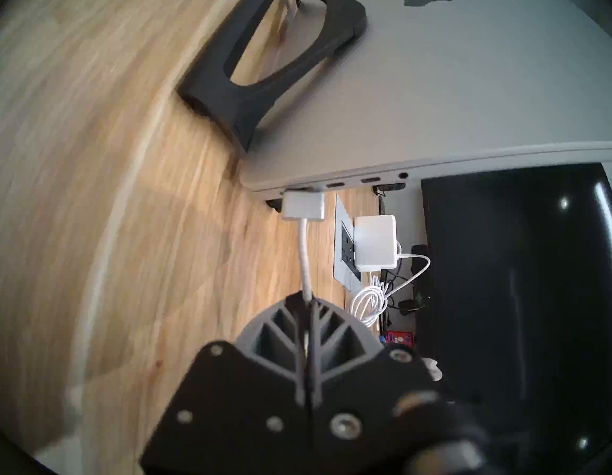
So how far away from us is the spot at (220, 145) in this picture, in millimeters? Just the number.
128
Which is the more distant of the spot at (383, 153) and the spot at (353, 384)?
spot at (383, 153)
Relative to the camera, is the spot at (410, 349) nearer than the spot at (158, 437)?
No
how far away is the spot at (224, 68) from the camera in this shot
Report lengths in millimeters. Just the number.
113
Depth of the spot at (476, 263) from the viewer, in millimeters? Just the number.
1002
